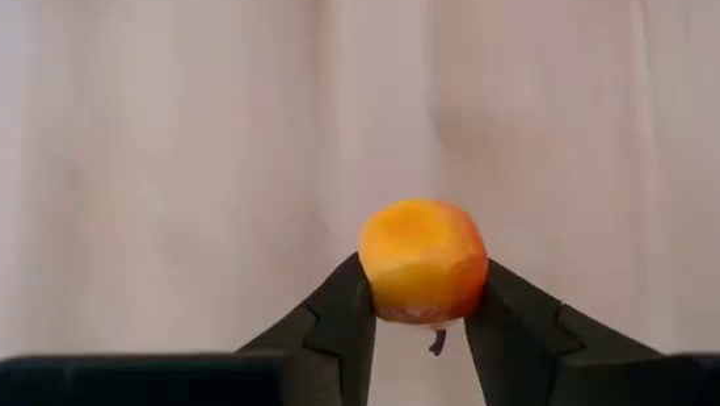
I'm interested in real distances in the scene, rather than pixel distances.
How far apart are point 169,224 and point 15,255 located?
2.92 inches

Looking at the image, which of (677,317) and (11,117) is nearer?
(677,317)

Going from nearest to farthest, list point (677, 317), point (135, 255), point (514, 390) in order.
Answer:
point (514, 390)
point (677, 317)
point (135, 255)

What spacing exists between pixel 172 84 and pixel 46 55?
6.6cm

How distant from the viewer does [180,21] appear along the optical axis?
20.1cm

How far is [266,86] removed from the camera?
0.193 m

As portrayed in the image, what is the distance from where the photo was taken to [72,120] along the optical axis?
0.665ft

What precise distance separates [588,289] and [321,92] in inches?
5.54

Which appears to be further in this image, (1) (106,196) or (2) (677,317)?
(1) (106,196)

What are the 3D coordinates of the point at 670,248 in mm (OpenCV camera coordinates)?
(128, 19, 167)

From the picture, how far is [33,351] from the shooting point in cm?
19.4

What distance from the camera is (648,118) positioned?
0.173 metres

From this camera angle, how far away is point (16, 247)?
20.0 centimetres

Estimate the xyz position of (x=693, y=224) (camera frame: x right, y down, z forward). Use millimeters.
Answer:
(137, 9, 167)

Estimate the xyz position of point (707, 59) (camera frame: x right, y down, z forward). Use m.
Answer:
(0.149, -0.061, 0.172)

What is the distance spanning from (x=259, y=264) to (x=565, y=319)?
0.465ft

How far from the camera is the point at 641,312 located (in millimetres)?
166

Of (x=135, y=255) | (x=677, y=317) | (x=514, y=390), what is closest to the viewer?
(x=514, y=390)

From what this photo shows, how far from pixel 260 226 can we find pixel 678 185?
178 millimetres

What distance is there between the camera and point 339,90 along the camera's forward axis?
18.9 centimetres

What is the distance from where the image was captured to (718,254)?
0.165 metres

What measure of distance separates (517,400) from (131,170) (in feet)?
0.615

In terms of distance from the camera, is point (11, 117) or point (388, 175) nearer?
point (388, 175)
